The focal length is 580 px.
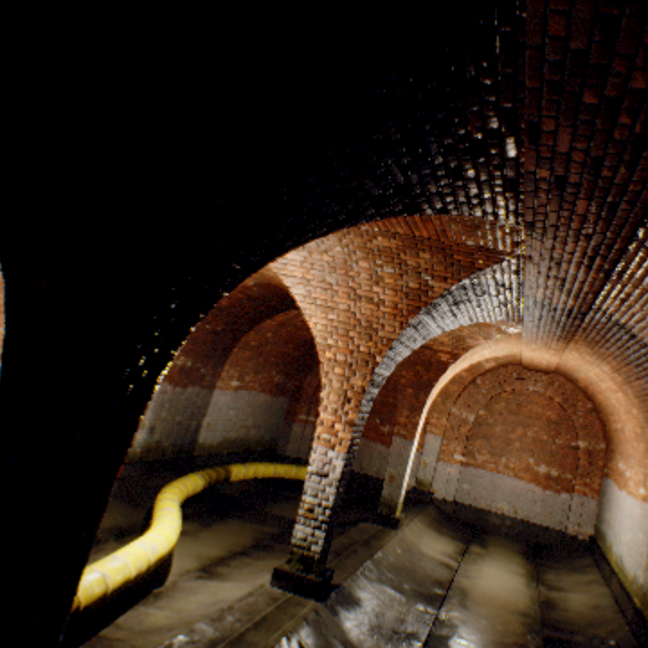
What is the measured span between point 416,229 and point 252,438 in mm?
12252

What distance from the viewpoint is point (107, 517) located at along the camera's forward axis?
33.5 feet

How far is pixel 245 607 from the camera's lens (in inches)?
272

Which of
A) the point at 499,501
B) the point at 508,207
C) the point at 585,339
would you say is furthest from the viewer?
the point at 499,501

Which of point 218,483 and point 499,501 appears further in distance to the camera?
point 499,501

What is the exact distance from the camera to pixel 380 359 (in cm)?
757

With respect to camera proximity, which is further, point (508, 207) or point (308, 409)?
point (308, 409)

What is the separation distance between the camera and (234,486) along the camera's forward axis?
47.3 feet

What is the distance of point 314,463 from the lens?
7.89 m

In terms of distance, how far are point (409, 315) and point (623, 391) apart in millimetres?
5708

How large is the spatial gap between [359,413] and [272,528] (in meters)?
5.50

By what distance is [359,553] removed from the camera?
32.5 feet

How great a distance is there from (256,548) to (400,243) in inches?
255

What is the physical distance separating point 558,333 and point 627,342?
145cm

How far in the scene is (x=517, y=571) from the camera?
1272 cm

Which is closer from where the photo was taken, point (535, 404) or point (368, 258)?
point (368, 258)

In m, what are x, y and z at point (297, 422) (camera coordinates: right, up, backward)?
(-0.69, -3.04, -18.44)

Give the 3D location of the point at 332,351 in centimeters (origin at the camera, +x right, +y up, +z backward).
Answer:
(15, -37, -783)

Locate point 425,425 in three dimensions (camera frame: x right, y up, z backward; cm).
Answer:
(310, -302, -1704)

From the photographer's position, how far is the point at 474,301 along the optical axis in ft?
24.8

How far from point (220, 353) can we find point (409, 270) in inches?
325

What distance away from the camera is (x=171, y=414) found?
13016 millimetres

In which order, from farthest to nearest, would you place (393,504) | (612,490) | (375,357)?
(612,490), (393,504), (375,357)
